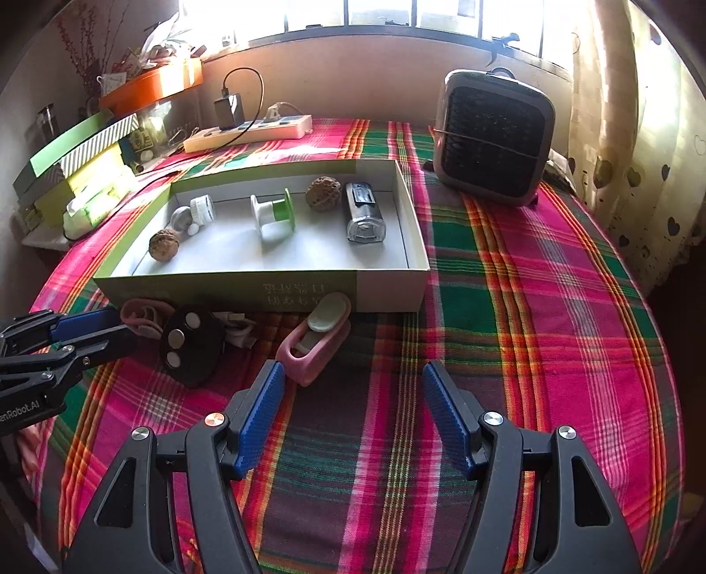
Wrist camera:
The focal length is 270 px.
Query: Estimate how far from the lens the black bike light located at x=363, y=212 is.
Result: That's 0.189 metres.
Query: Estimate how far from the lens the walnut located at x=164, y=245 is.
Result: That's 0.182 metres.
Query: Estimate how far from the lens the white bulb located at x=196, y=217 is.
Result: That's 0.207 metres.
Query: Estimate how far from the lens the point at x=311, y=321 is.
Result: That's 0.130 metres.
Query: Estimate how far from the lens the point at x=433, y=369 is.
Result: That's 0.107 metres.
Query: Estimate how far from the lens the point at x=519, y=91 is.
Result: That's 0.151 metres.
